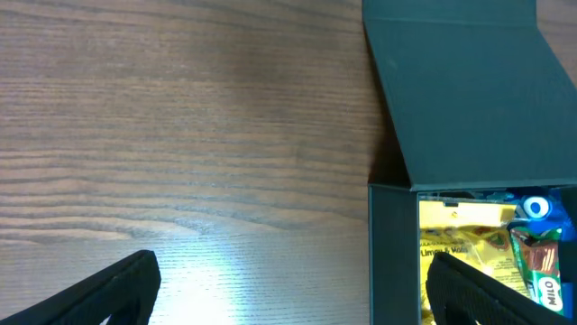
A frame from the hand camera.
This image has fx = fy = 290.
Would the gripper fingertips be able to reach the lid @ <480, 88> by moving at most 10 cm in a straight line? Write 1 for yes and 0 for no.
Answer: 0
Say right or left: where is the green packet @ <535, 247> relative to the gripper jaws in the photo?
Answer: right
Take the green packet @ <535, 247> as the reference point: in the frame, is the lid @ <480, 88> up or down from it?
Answer: up
